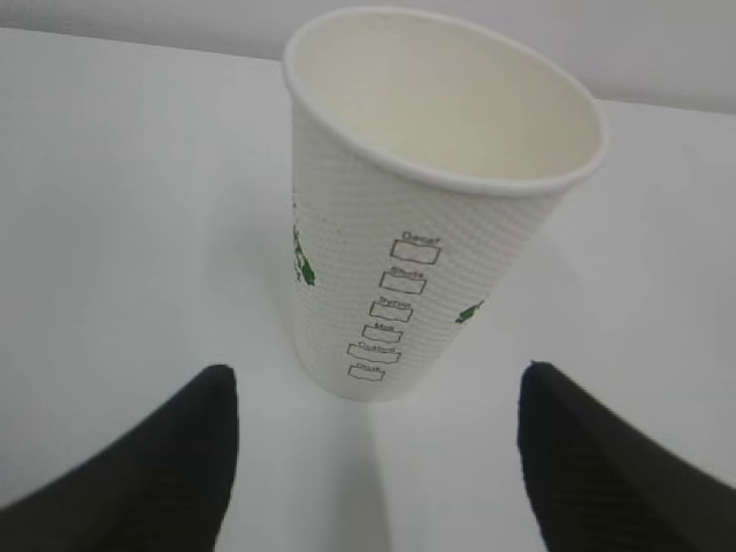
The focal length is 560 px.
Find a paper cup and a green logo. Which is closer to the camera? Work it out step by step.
Paper cup: pixel (443, 137), depth ≈ 20.1 cm
Green logo: pixel (303, 267), depth ≈ 17.8 cm
Compare the depths: 17.8 < 20.1
Answer: green logo
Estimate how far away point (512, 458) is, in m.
0.210
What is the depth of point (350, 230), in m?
0.145
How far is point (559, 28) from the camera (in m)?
0.415
